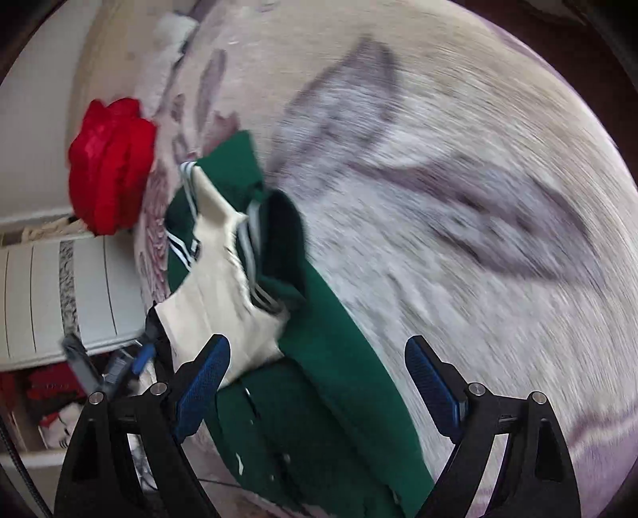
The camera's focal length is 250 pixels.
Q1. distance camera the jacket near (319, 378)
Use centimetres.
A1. about 21.1 centimetres

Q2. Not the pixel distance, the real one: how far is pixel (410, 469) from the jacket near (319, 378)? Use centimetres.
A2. about 13.5 centimetres

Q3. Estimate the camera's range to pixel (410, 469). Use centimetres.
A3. about 16.4 centimetres

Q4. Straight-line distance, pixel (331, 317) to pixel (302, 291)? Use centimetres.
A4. about 3.6 centimetres

